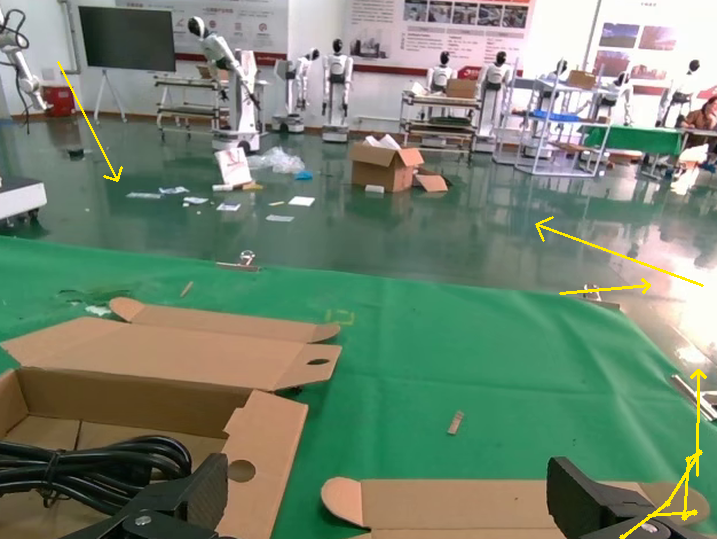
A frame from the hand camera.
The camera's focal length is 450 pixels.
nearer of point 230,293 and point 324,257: Point 230,293
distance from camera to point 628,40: 5.04 m
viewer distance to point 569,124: 5.07 m
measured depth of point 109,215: 3.17 m
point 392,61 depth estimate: 5.70 m
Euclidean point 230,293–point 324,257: 2.12 m
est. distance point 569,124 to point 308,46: 3.34 m
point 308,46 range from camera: 5.75 m
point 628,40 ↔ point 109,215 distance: 5.62 m
